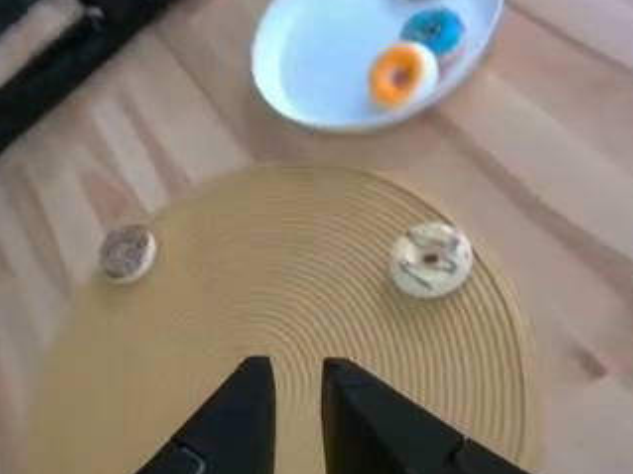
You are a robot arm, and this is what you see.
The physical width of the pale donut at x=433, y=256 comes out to 1.9 inches.
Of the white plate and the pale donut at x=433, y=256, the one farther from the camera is the white plate.
